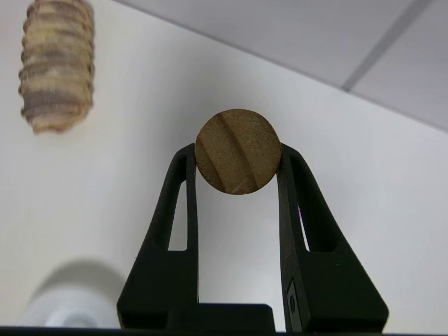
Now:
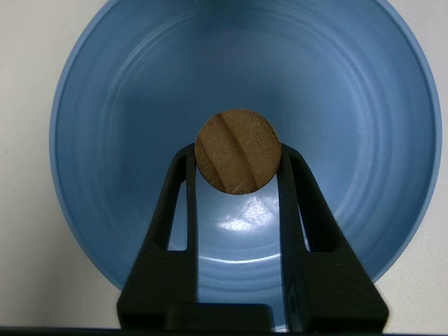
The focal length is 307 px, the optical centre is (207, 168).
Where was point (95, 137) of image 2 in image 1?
out of view
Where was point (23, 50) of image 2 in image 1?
out of view
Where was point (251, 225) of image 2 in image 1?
out of view
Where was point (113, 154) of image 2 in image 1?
out of view
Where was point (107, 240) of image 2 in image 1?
out of view
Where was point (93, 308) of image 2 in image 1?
out of view
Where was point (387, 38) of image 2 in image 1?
out of view
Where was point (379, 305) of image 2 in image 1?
on the gripper
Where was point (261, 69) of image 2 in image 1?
out of view
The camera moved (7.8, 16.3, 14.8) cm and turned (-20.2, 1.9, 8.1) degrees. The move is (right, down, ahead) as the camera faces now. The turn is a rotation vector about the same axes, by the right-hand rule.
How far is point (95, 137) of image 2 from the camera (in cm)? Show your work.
In image 1: out of view, so can't triangulate
Depth ≈ 17.6 cm
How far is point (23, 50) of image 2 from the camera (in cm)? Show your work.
In image 1: out of view, so can't triangulate
Depth ≈ 17.9 cm
